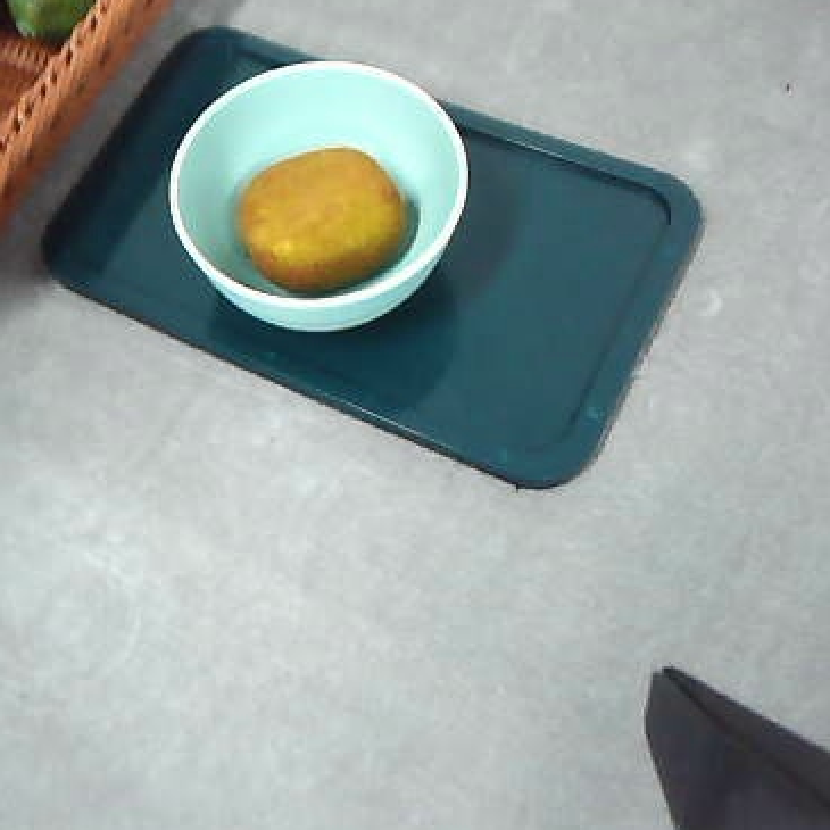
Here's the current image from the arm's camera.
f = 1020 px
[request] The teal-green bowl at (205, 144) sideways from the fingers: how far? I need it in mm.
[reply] 28 left
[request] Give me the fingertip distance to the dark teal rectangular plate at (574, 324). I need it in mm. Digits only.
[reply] 352
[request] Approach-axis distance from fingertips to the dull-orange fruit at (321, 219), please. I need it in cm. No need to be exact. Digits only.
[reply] 32
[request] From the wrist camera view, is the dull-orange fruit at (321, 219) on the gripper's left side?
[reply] No
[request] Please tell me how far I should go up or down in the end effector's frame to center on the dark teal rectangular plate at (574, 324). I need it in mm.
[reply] 33 down
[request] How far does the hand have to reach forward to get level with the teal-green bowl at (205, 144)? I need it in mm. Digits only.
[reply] 350
